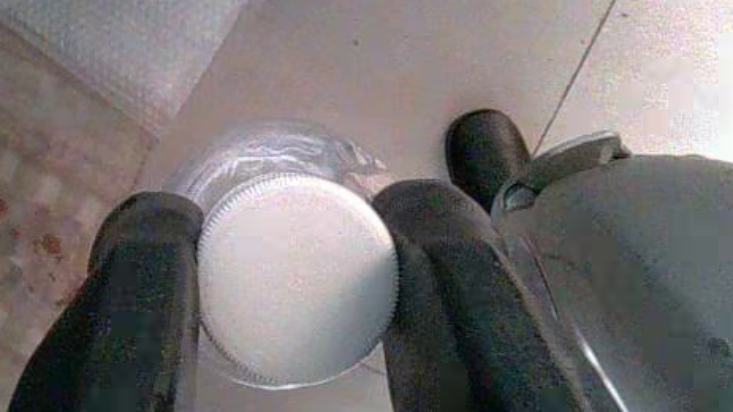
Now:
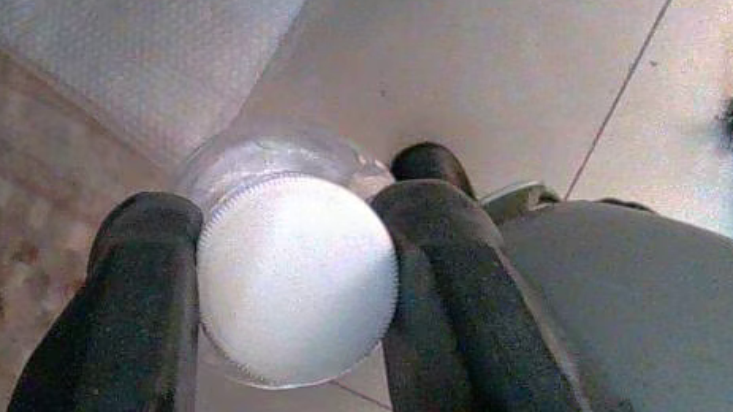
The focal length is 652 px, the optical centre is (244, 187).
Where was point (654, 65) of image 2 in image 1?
[626, 17]
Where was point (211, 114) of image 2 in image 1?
[183, 65]
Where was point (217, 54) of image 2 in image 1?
[189, 3]
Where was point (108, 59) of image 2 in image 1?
[78, 7]
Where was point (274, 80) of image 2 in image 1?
[247, 29]
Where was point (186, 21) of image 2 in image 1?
out of view
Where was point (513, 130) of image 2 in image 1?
[485, 82]
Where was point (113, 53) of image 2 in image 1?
[83, 1]
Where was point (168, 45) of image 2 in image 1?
out of view
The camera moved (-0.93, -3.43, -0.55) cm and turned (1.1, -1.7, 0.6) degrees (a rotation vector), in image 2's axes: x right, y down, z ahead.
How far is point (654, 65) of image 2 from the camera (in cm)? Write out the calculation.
Match in image 1: (626, 17)
Lens distortion: small
Corrected for the turn = (626, 17) rotated by (-1.1, 1.7, -0.6) degrees = (649, 23)
Shift in y = 23 - 65 = -42 px
Pixels from centre = 23 - 187 = -164 px
Depth = (focal length * move down - pixels from centre * move ahead) / shift = (652 * (-3.43) - (-164) * (-0.55)) / (-42) = (-2236.36 - 90.2) / (-42) = -2326.56 / (-42) = 55.4 cm
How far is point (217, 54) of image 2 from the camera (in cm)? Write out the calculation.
Match in image 1: (189, 3)
Lens distortion: small
Corrected for the turn = (189, 3) rotated by (-1.1, 1.7, -0.6) degrees = (207, 17)
Shift in y = 17 - 54 = -37 px
Pixels from centre = 17 - 187 = -170 px
Depth = (focal length * move down - pixels from centre * move ahead) / shift = (652 * (-3.43) - (-170) * (-0.55)) / (-37) = (-2236.36 - 93.5) / (-37) = -2329.86 / (-37) = 63.0 cm
